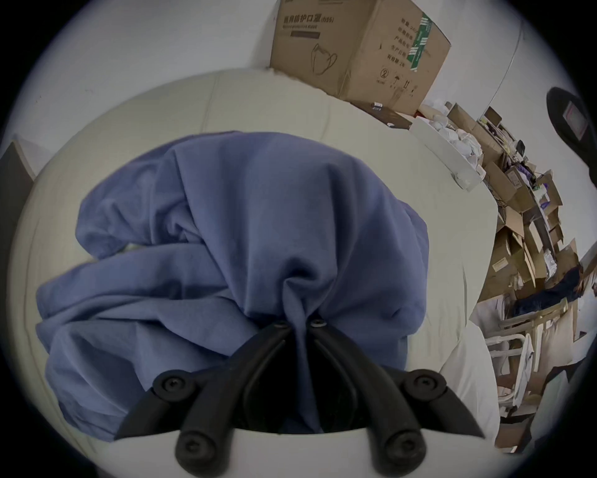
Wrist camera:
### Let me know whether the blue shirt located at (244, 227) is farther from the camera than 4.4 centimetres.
Yes.

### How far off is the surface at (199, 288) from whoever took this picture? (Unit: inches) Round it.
The surface at (199, 288) sits about 4 inches away.

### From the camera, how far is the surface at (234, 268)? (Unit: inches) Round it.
Roughly 4 inches.

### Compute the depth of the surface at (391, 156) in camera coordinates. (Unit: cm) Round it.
29 centimetres from the camera.

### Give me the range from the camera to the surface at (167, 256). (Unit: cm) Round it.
I'd say 11 centimetres.

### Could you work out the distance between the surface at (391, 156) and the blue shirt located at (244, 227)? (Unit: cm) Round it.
Estimated: 32 centimetres.

